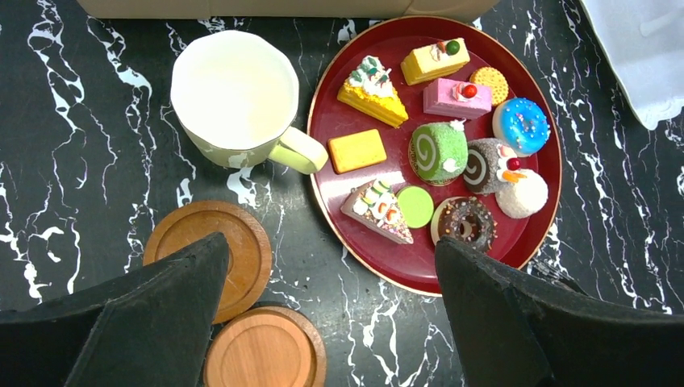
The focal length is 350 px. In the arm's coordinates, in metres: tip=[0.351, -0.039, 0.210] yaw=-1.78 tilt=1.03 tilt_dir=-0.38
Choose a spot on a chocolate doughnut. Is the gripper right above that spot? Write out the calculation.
Chocolate doughnut: pixel (464, 222)
Spot straight below the gripper: (276, 240)
Gap right in the picture ≈ 0.194 m
Gap up in the picture ≈ 0.020 m
Picture right, in the arm's axes = (cos(yaw), sin(yaw)) = (cos(-1.78), sin(-1.78)) = (-0.208, -0.978)
Picture up, in the arm's axes = (-sin(yaw), cos(yaw)) = (0.978, -0.208)
Move = gap right × picture right + gap up × picture up = 0.194 × (-0.208, -0.978) + 0.020 × (0.978, -0.208) = (-0.021, -0.194) m
Goal = tip + move = (0.351, -0.039) + (-0.021, -0.194) = (0.330, -0.233) m
Length of the move = √((-0.021)² + (-0.194)²) = 0.195 m
Lined up (within 0.02 m)? 0.195 ≥ 0.02, so no
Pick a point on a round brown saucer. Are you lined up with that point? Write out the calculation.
Round brown saucer: pixel (205, 217)
Spot straight below the gripper: (276, 240)
Gap right in the picture ≈ -0.066 m
Gap up in the picture ≈ 0.021 m
Picture right, in the arm's axes = (cos(yaw), sin(yaw)) = (cos(-1.78), sin(-1.78)) = (-0.208, -0.978)
Picture up, in the arm's axes = (-sin(yaw), cos(yaw)) = (0.978, -0.208)
Move = gap right × picture right + gap up × picture up = -0.066 × (-0.208, -0.978) + 0.021 × (0.978, -0.208) = (0.034, 0.060) m
Goal = tip + move = (0.351, -0.039) + (0.034, 0.060) = (0.385, 0.021) m
Length of the move = √(0.034² + 0.060²) = 0.069 m
Lined up (within 0.02 m)? 0.069 ≥ 0.02, so no
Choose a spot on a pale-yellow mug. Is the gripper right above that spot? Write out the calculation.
Pale-yellow mug: pixel (234, 78)
Spot straight below the gripper: (276, 240)
Gap right in the picture ≈ -0.043 m
Gap up in the picture ≈ 0.107 m
Picture right, in the arm's axes = (cos(yaw), sin(yaw)) = (cos(-1.78), sin(-1.78)) = (-0.208, -0.978)
Picture up, in the arm's axes = (-sin(yaw), cos(yaw)) = (0.978, -0.208)
Move = gap right × picture right + gap up × picture up = -0.043 × (-0.208, -0.978) + 0.107 × (0.978, -0.208) = (0.114, 0.020) m
Goal = tip + move = (0.351, -0.039) + (0.114, 0.020) = (0.465, -0.019) m
Length of the move = √(0.114² + 0.020²) = 0.116 m
Lined up (within 0.02 m)? 0.116 ≥ 0.02, so no
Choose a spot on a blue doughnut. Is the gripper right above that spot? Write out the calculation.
Blue doughnut: pixel (521, 125)
Spot straight below the gripper: (276, 240)
Gap right in the picture ≈ 0.261 m
Gap up in the picture ≈ 0.126 m
Picture right, in the arm's axes = (cos(yaw), sin(yaw)) = (cos(-1.78), sin(-1.78)) = (-0.208, -0.978)
Picture up, in the arm's axes = (-sin(yaw), cos(yaw)) = (0.978, -0.208)
Move = gap right × picture right + gap up × picture up = 0.261 × (-0.208, -0.978) + 0.126 × (0.978, -0.208) = (0.069, -0.281) m
Goal = tip + move = (0.351, -0.039) + (0.069, -0.281) = (0.420, -0.320) m
Length of the move = √(0.069² + (-0.281)²) = 0.289 m
Lined up (within 0.02 m)? 0.289 ≥ 0.02, so no
